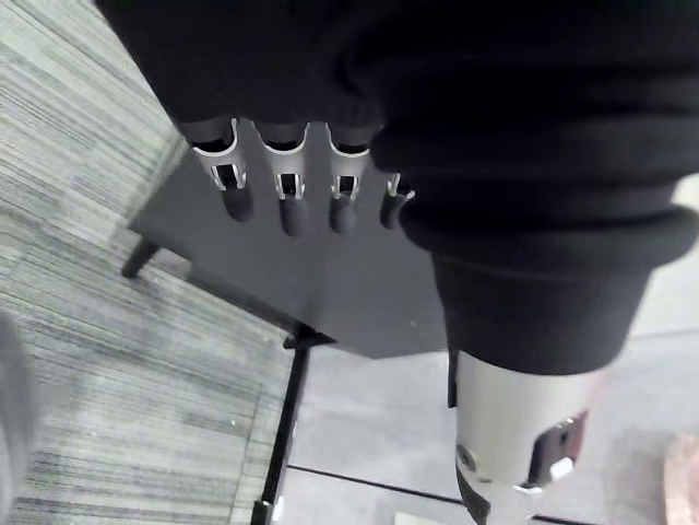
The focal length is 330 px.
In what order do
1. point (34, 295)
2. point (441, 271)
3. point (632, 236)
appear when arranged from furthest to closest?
point (34, 295), point (441, 271), point (632, 236)

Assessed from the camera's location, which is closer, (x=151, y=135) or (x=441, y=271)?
(x=441, y=271)

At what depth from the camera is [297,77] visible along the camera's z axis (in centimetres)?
6.6

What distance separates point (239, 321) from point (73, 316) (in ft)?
0.925

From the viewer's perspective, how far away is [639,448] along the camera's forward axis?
365 mm

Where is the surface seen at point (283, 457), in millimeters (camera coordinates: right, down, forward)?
(-161, 401, 719)

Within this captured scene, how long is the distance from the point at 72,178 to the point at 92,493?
0.489 m

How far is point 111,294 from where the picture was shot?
0.546 metres

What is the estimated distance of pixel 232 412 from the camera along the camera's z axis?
0.671 meters

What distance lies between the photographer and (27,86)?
1.680ft

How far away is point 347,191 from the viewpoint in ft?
0.517

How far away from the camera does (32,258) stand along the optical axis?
482mm

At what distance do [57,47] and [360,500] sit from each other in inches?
37.02

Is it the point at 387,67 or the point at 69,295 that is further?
the point at 69,295

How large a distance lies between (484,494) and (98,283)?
638 millimetres

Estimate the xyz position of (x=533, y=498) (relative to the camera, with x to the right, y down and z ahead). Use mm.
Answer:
(48, 61, 90)

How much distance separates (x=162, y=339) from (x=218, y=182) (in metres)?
0.555

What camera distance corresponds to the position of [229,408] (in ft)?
2.198

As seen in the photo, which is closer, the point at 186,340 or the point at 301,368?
the point at 186,340

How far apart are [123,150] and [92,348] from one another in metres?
0.351

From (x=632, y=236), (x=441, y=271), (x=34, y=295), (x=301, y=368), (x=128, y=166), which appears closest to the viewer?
(x=632, y=236)

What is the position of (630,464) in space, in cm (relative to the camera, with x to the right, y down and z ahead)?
(30.7, 21.4, 36.6)

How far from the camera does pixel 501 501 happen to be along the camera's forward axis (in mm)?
93
